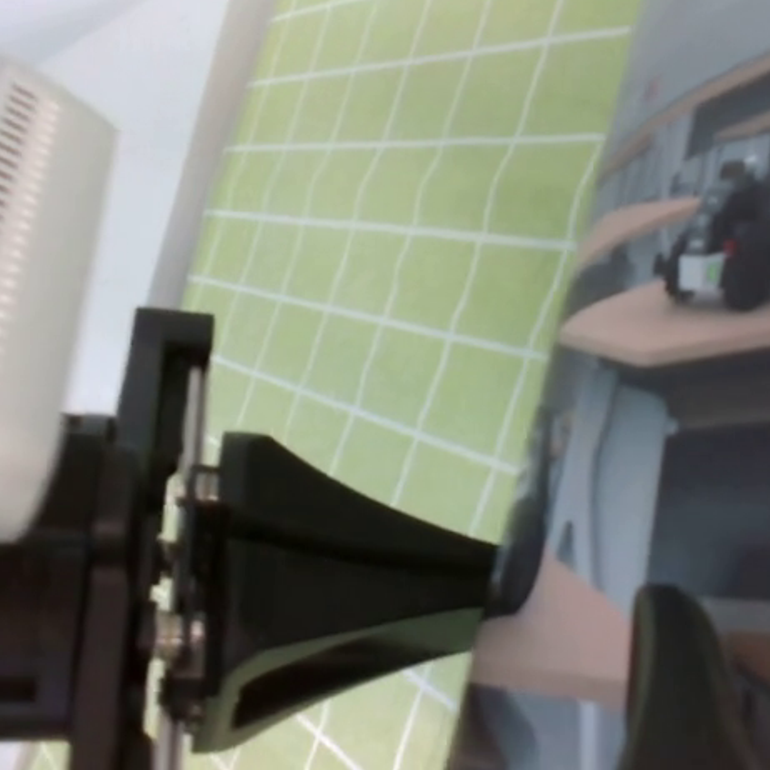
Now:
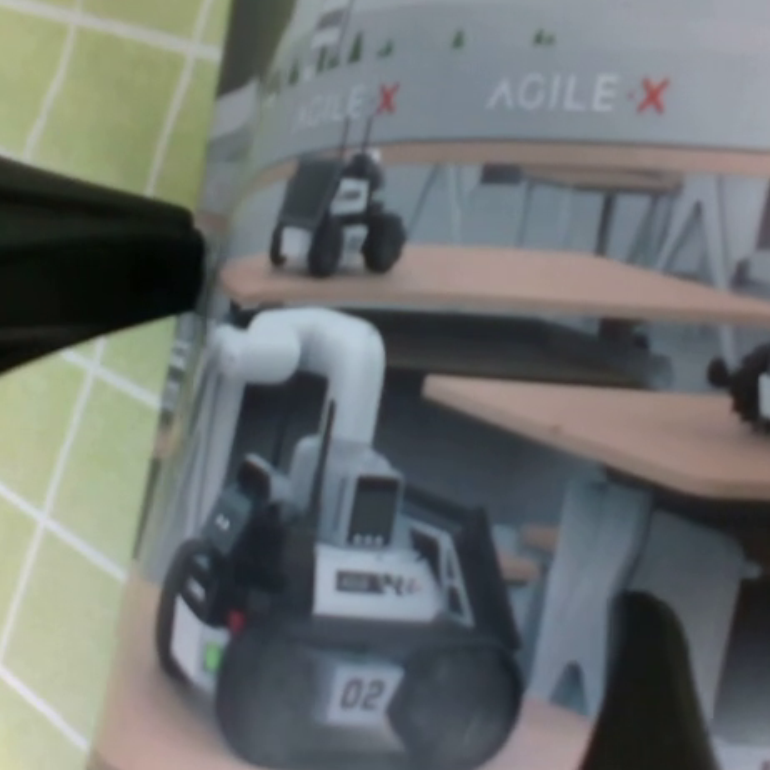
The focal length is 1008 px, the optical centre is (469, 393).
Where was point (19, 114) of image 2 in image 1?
[517, 317]
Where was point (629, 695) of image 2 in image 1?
on the gripper
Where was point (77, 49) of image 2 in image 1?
[566, 265]
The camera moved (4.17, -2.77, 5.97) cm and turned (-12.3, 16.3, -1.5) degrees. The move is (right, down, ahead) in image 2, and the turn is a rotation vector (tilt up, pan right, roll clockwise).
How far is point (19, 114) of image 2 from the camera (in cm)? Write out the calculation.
Match in image 1: (517, 317)
Lens distortion: small
With the camera's turn undone = (517, 317) rotated by (12.3, -16.3, 1.5) degrees = (226, 83)
Disparity in x = 226 - 19 = 207 px
Pixels from centre = 226 - 469 = -243 px
Depth = (focal length · move right - pixels from centre · move ahead) / disparity = (1008 · 4.17 - (-243) · 5.97) / 207 = (4203.36 - (-1450.71)) / 207 = 5654.07 / 207 = 27.3 cm
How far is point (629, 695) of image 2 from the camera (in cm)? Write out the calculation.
Match in image 1: it moves with the camera, so can't triangulate
Estimated depth ≈ 9.1 cm
